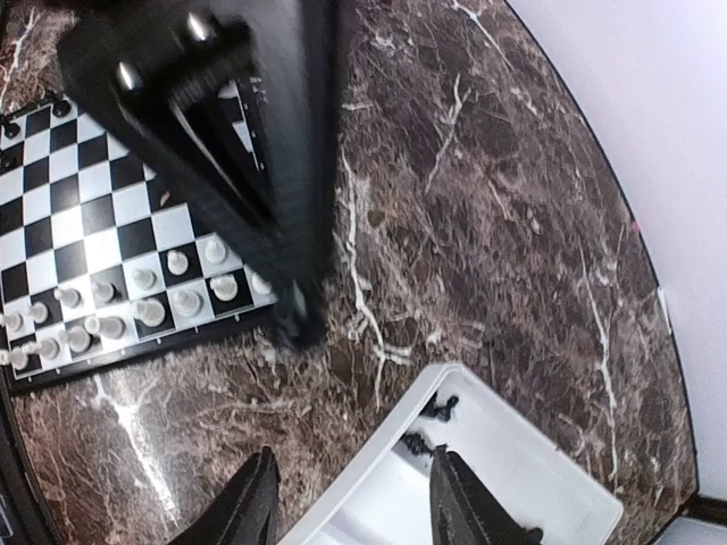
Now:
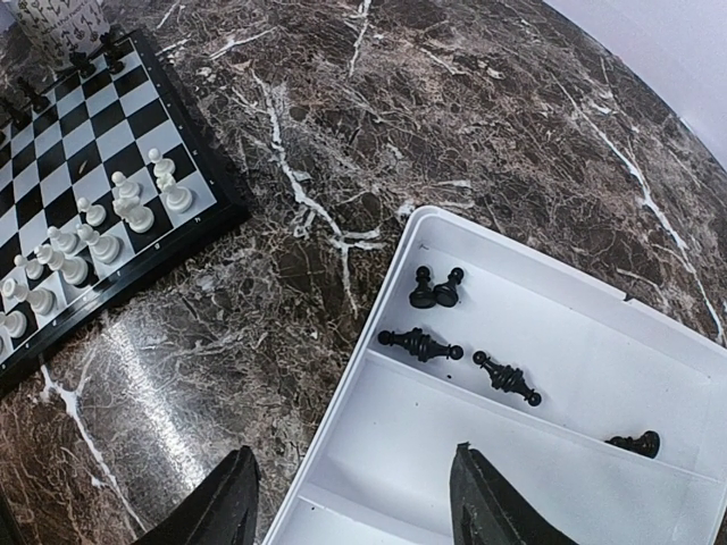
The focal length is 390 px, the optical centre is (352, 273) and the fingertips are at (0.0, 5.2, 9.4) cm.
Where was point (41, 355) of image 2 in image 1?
[97, 368]
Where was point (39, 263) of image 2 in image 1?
[110, 289]
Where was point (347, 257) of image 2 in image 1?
[382, 365]
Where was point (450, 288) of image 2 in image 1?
[446, 412]
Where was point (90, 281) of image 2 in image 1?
[165, 324]
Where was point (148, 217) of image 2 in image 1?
[233, 290]
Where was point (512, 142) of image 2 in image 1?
[526, 299]
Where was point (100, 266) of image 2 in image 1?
[178, 315]
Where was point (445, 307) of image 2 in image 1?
[439, 421]
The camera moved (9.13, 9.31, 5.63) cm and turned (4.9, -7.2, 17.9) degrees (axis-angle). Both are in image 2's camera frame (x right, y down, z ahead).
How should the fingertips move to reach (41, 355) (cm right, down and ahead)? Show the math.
Same point in image 1: (97, 368)
Lens distortion: too large to triangulate
Depth ≈ 20.9 cm
Right of the camera ≈ -21.9 cm
Down from the camera ≈ 5.8 cm
From the fingertips = (right, down, depth) − fingertips = (-21.9, 5.8, 20.9) − (0.0, 5.2, 9.4) = (-21.9, 0.6, 11.5) cm
Is that point where the fingertips would close? no
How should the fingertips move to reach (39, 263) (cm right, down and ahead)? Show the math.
Same point in image 1: (110, 289)
Lens distortion: too large to triangulate
Depth ≈ 22.1 cm
Right of the camera ≈ -22.9 cm
Down from the camera ≈ -0.7 cm
From the fingertips = (right, down, depth) − fingertips = (-22.9, -0.7, 22.1) − (0.0, 5.2, 9.4) = (-22.9, -5.9, 12.7) cm
Is that point where the fingertips would close? no
